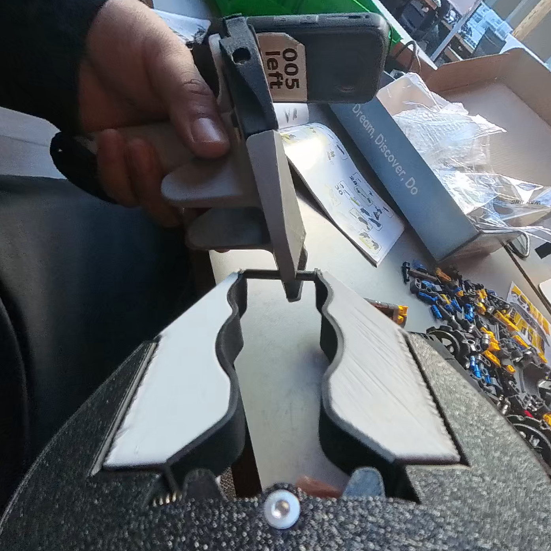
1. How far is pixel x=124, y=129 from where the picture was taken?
about 18.7cm
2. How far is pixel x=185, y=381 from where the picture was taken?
about 7.8cm
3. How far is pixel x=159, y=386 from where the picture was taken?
about 7.7cm
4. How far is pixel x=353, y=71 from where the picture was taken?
about 21.3cm
